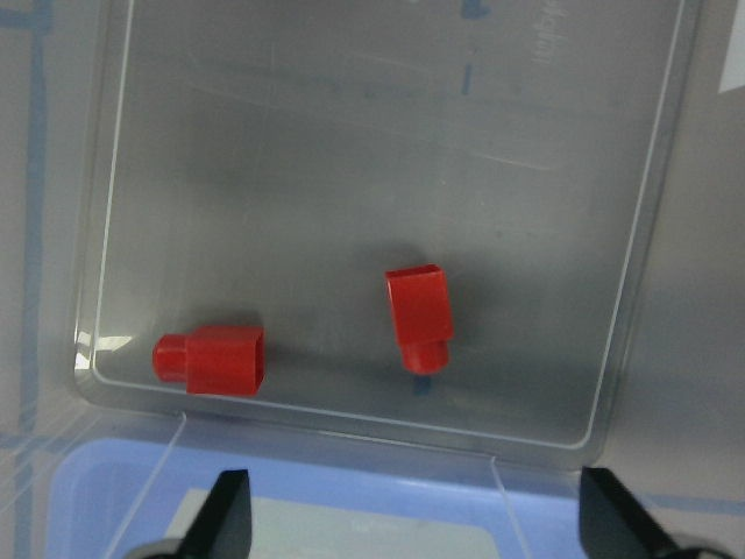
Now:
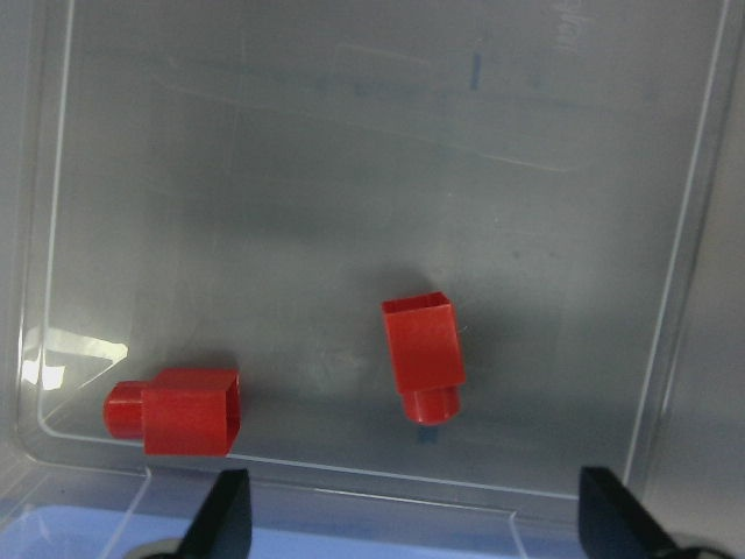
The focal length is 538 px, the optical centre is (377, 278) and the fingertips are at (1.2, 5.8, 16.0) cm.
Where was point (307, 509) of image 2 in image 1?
[319, 448]
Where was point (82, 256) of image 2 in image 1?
[132, 228]
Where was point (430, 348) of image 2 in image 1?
[425, 308]
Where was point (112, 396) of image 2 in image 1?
[159, 345]
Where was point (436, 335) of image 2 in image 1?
[430, 297]
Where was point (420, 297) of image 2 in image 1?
[418, 268]
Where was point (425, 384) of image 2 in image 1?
[421, 338]
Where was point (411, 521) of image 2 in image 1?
[406, 459]
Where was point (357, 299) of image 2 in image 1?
[363, 270]
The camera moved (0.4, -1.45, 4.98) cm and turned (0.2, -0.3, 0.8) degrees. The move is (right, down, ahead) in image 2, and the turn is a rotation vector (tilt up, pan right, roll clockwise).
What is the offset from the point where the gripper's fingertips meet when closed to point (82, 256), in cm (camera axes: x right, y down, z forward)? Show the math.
Match in image 1: (132, 228)
Lens distortion: small
With the camera's turn undone = (132, 228) rotated by (-0.2, 0.3, -0.8) degrees = (135, 233)
Parallax in x = 135 - 82 = 53 px
Pixels from centre = 135 - 377 = -242 px
Depth = (focal length · move right - pixels from centre · move ahead) / parallax = (538 · 0.4 - (-242) · 4.98) / 53 = (215.2 - (-1205.16)) / 53 = 1420.36 / 53 = 26.8 cm
Right of the camera = (x - centre x) · depth / focal length = (82 - 377) · 26.8 / 538 = -14.7 cm
Down from the camera = (y - centre y) · depth / focal length = (256 - 278) · 26.8 / 538 = -1.1 cm
Offset = (right, down, depth) - fingertips = (-14.7, -1.1, 26.8) - (1.2, 5.8, 16.0) = (-15.9, -6.9, 10.8) cm
Between the fingers? no
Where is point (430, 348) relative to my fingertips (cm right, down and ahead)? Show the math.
Match in image 1: (425, 308)
Lens distortion: small
With the camera's turn undone = (425, 308) rotated by (-0.2, 0.3, -0.8) degrees = (428, 309)
Parallax in y = 309 - 348 = -39 px
Pixels from centre = 309 - 278 = 31 px
Depth = (focal length · move down - pixels from centre · move ahead) / parallax = (538 · (-1.45) - 31 · 4.98) / (-39) = (-780.1 - 154.38) / (-39) = -934.48 / (-39) = 24.0 cm
Right of the camera = (x - centre x) · depth / focal length = (430 - 377) · 24.0 / 538 = 2.4 cm
Down from the camera = (y - centre y) · depth / focal length = (348 - 278) · 24.0 / 538 = 3.1 cm
Offset = (right, down, depth) - fingertips = (2.4, 3.1, 24.0) - (1.2, 5.8, 16.0) = (1.2, -2.7, 8.0) cm
Between the fingers? no
